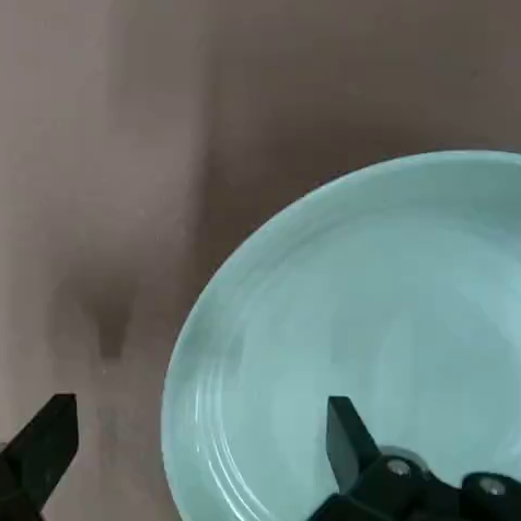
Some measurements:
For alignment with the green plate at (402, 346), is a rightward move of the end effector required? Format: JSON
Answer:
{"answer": true}
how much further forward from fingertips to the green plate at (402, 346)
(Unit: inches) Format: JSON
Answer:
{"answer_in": 0.6}
